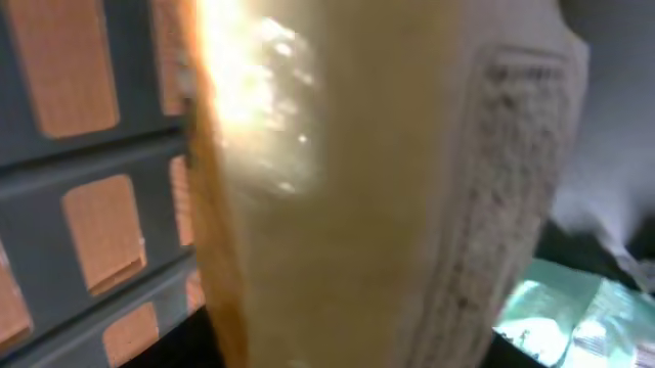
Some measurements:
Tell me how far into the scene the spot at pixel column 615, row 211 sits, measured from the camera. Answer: 109 millimeters.
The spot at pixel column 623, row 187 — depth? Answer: 105 millimeters.
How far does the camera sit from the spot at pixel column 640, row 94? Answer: 96 millimeters.
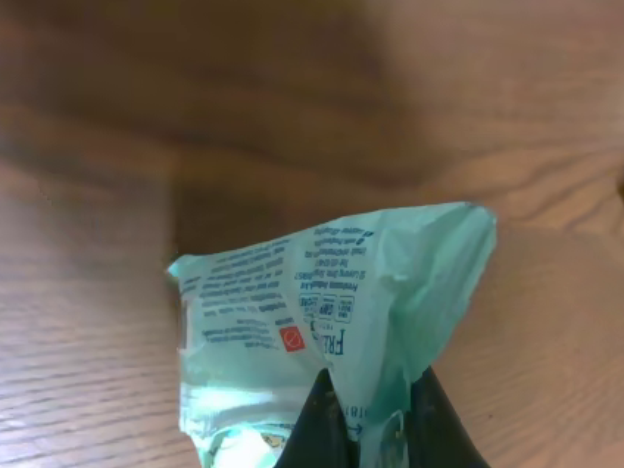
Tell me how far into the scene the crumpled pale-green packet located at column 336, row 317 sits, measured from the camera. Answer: 84 millimeters.
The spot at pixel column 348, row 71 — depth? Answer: 207 millimeters.
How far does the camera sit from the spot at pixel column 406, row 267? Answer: 78 millimeters.
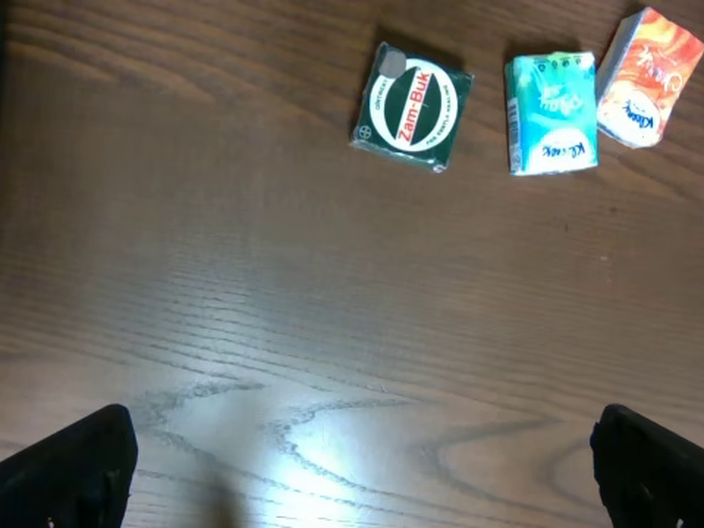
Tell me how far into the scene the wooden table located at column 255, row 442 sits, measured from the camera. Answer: 338 millimeters.
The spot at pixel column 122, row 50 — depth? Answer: 295 millimeters.
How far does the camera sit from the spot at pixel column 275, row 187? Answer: 316 millimeters.
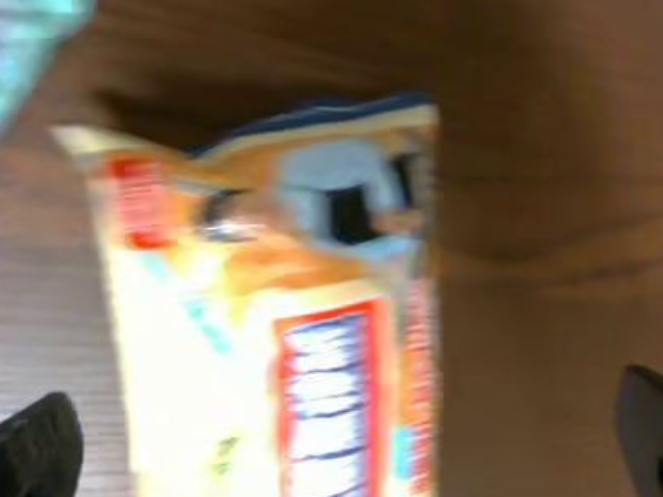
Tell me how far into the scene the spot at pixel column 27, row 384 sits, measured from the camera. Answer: 188 millimeters.
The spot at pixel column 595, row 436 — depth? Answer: 294 millimeters.
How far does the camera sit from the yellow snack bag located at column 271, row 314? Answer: 161 millimeters.
